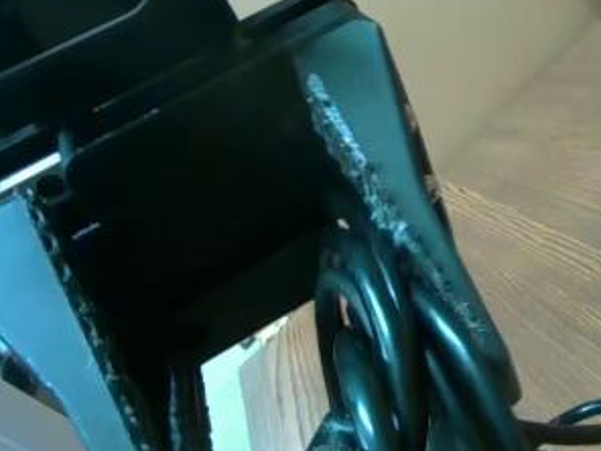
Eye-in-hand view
[request] Is the separation between the spot at pixel (84,214) and the camera under 20 cm? Yes or no?
[reply] Yes
[request] Estimate depth: the spot at pixel (301,59). Report lengths in cm.
[reply] Approx. 13.3 cm
[request] Check whether the distance from the camera to the spot at pixel (177,200) exceeds 8.8 cm. Yes or no?
[reply] Yes
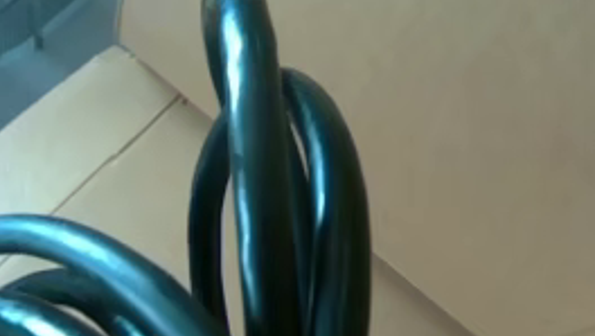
[request] Is the separation between the spot at pixel (377,14) and the camera under 60 cm? Yes or no?
[reply] No
[request] Estimate depth: the spot at pixel (377,298). Report lengths in cm.
[reply] Approx. 114.1 cm
[request] Check whether the distance from the camera to the spot at pixel (591,181) exceeds 110 cm. Yes or no?
[reply] No
